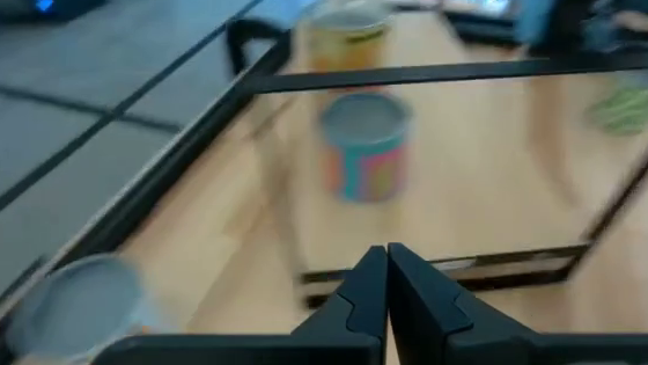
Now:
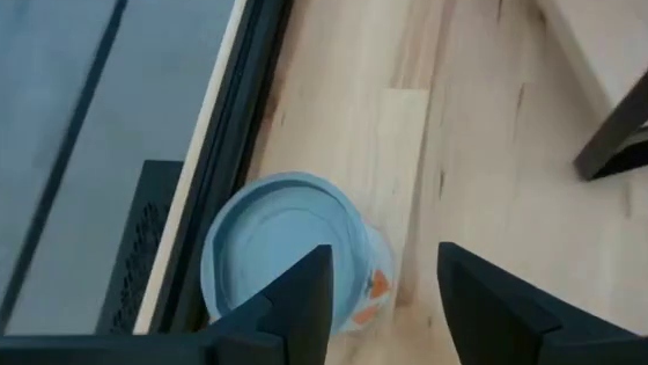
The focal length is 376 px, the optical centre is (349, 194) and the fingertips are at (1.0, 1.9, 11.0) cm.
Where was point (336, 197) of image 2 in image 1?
[131, 278]
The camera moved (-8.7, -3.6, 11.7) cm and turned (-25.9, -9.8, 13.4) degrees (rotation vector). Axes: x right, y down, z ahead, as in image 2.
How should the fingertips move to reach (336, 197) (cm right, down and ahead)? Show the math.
Same point in image 1: (131, 278)
Lens distortion: small
With the camera's turn undone = (131, 278) rotated by (25.9, 9.8, -13.4) degrees = (217, 144)
Parallax in x = 217 − 336 = -119 px
Pixels from centre = 217 − 349 = -132 px
Depth = (focal length × move right − pixels from centre × move ahead) / parallax = (376 × (-8.7) − (-132) × 11.7) / (-119) = (-3271.2 − (-1544.4)) / (-119) = -1726.8 / (-119) = 14.5 cm
Right of the camera = (x − centre x) × depth / focal length = (336 − 349) × 14.5 / 376 = -0.5 cm
Down from the camera = (y − centre y) × depth / focal length = (197 − 194) × 14.5 / 376 = 0.1 cm
From the fingertips = (right, down, depth) − fingertips = (-0.5, 0.1, 14.5) − (1.0, 1.9, 11.0) = (-1.5, -1.8, 3.5) cm
Between the fingers? no
